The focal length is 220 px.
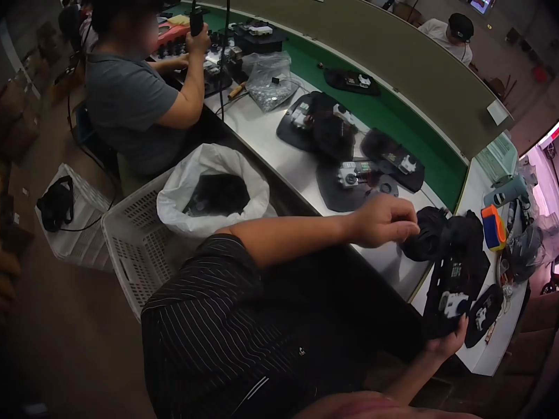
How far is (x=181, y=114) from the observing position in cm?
52.3

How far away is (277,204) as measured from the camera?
0.663 meters

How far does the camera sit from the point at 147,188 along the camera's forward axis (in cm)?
63.7

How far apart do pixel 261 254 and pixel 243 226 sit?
0.056m

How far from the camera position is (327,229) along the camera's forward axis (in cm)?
31.6

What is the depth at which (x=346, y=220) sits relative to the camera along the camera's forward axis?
301mm

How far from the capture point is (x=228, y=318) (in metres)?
0.188

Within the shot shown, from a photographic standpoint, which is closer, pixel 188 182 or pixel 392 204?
pixel 392 204

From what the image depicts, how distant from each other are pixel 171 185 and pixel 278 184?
0.329m

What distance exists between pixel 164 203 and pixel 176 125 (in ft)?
0.762

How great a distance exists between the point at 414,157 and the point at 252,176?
1.618 feet

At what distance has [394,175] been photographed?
0.532 metres

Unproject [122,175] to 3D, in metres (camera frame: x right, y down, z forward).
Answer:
(-0.666, -0.135, 0.729)

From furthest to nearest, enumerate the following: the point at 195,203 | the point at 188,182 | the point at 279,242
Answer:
1. the point at 195,203
2. the point at 188,182
3. the point at 279,242

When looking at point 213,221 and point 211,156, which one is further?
point 211,156

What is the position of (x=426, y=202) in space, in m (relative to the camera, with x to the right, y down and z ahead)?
(0.434, -0.016, 0.529)

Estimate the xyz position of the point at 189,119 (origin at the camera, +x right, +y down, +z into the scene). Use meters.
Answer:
(-0.263, -0.261, 0.549)

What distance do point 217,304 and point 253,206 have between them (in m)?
0.373

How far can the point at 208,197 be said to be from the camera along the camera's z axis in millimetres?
649

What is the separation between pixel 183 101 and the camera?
19.87 inches

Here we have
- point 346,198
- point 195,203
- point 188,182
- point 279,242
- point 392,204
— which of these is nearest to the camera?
point 392,204

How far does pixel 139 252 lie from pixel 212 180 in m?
0.492
